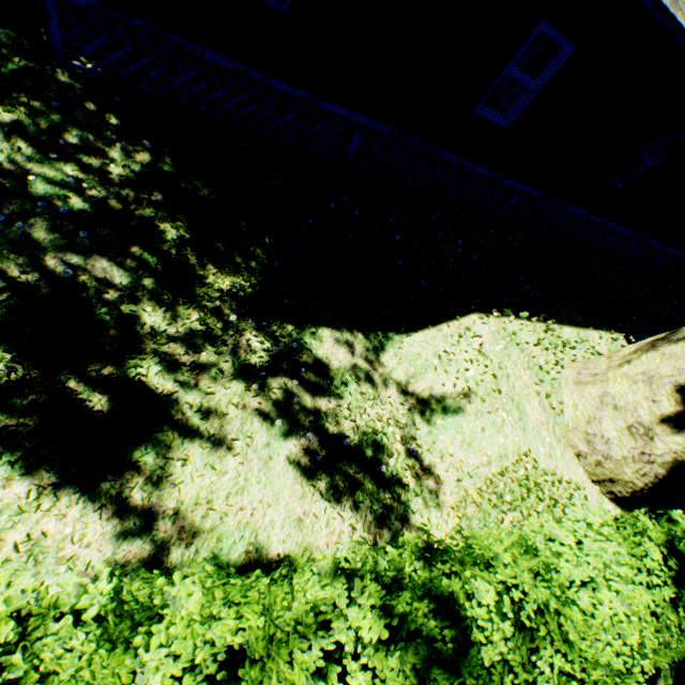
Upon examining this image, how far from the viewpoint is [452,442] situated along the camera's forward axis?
5.01 metres

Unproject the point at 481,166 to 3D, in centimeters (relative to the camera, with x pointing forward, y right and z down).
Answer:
(824, 334, -424)

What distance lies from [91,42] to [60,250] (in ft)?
14.7

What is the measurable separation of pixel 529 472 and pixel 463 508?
47.4 inches

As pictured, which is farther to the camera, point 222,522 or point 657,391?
point 657,391

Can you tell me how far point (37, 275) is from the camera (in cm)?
377

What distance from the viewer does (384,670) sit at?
203cm

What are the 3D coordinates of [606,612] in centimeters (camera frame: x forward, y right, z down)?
(286, 220, 225)

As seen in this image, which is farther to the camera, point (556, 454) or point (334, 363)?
point (556, 454)

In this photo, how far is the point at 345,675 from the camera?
3.34 m

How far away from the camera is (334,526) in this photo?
394 cm

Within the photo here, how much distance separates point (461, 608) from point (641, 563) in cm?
242

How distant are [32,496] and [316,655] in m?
2.72

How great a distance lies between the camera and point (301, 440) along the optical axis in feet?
13.9

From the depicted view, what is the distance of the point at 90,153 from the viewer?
480 centimetres

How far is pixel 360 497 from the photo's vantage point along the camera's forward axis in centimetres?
423

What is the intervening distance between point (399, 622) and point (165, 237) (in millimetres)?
4884

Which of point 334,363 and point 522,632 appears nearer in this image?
point 522,632

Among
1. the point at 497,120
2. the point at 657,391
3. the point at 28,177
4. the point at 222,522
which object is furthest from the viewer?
the point at 497,120

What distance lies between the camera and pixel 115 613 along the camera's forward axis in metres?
1.74

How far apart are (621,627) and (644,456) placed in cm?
319

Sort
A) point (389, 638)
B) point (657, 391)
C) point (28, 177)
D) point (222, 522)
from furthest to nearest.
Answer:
point (657, 391) > point (28, 177) > point (222, 522) > point (389, 638)

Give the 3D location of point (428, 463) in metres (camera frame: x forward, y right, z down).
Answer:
(4.87, 1.23, 1.73)
